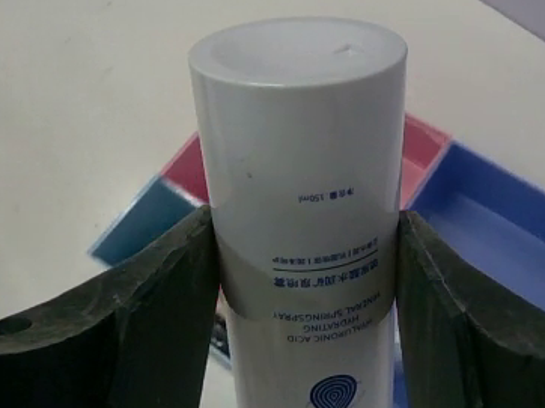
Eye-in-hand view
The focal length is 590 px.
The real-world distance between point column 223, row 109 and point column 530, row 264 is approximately 40.7 cm.
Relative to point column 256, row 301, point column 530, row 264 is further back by 31.8 cm.
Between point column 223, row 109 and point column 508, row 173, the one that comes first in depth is point column 223, row 109.
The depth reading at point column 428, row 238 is 11.9 cm.
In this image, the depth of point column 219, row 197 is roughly 12.9 cm.
